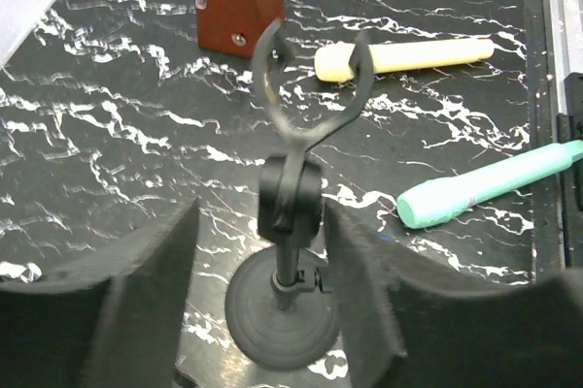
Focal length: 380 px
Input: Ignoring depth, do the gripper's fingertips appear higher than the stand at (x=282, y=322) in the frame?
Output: Yes.
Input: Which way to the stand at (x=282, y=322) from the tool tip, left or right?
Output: Right.
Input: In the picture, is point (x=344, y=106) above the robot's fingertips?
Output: Yes.
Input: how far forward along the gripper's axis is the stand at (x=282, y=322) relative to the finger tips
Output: 33 mm.
